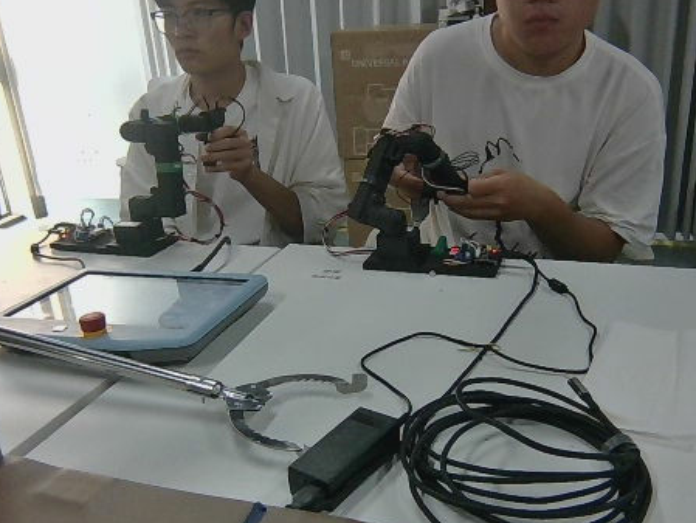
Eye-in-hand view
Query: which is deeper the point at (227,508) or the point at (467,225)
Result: point at (467,225)
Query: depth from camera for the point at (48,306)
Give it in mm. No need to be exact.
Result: 948
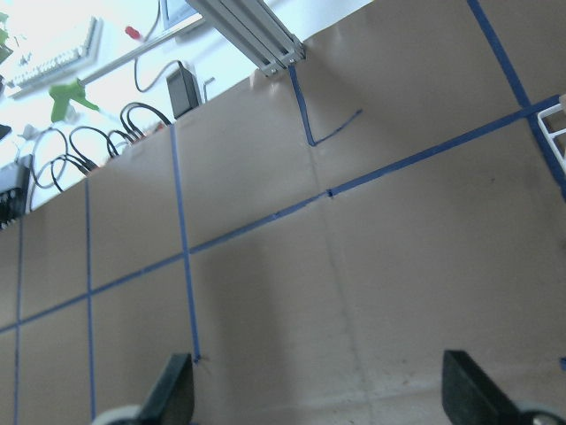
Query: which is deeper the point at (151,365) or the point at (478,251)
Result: point at (151,365)
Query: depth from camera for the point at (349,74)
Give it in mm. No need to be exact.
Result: 549
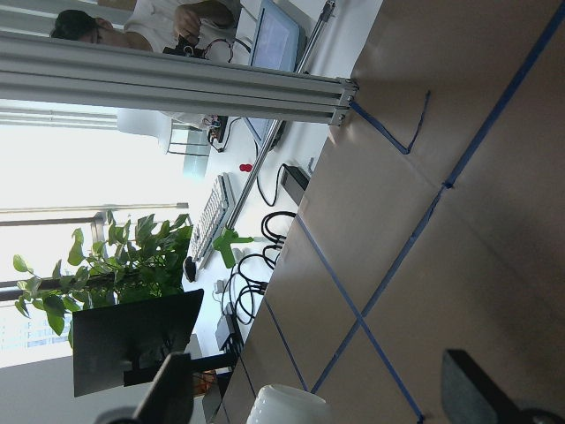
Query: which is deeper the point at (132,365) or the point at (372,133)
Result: point at (132,365)
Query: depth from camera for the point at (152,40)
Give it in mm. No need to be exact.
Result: 1472
